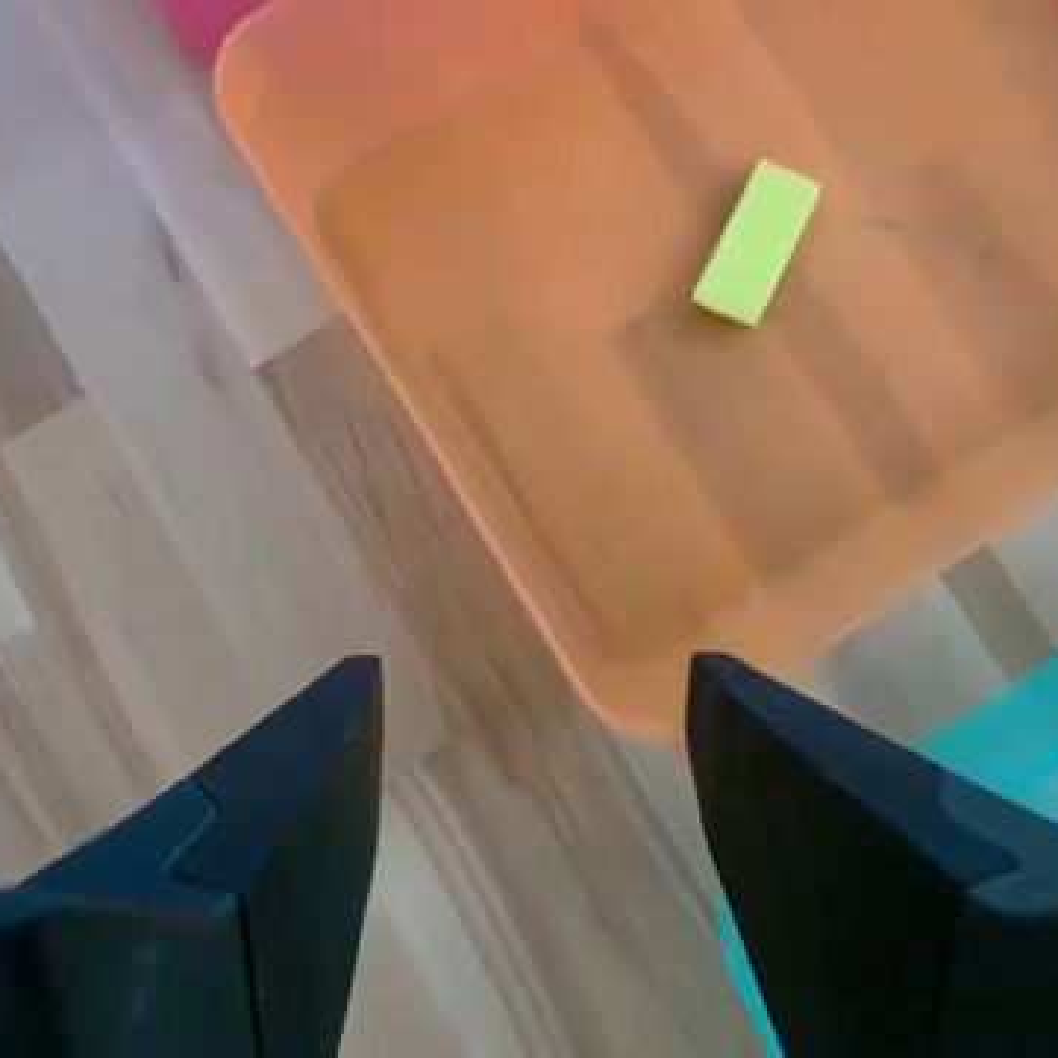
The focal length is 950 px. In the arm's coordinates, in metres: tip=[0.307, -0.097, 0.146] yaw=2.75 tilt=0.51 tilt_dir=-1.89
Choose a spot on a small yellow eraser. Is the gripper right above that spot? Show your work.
Small yellow eraser: at (756, 242)
Spot straight below the gripper: (517, 680)
Offset right in the image ≈ 0.067 m
Offset up in the image ≈ 0.123 m
Image right, in the arm's axes = (cos(yaw), sin(yaw)) = (cos(2.75), sin(2.75)) = (-0.924, 0.382)
Image up, in the arm's axes = (-sin(yaw), cos(yaw)) = (-0.382, -0.924)
Move = offset right × image right + offset up × image up = 0.067 × (-0.924, 0.382) + 0.123 × (-0.382, -0.924) = (-0.109, -0.088) m
New position = tip + move = (0.307, -0.097) + (-0.109, -0.088) = (0.198, -0.185) m
Distance to move = √((-0.109)² + (-0.088)²) = 0.140 m
Lined up (within 0.02 m)? 0.140 ≥ 0.02, so no
